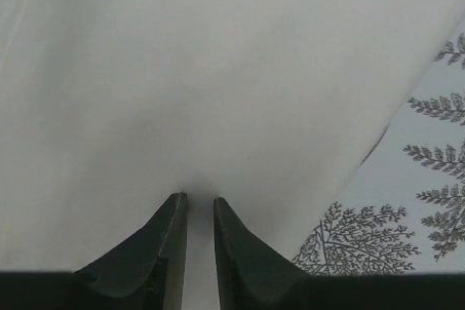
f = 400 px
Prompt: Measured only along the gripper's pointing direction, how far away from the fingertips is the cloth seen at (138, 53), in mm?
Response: 26

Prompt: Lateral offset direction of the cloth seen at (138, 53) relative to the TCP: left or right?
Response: left

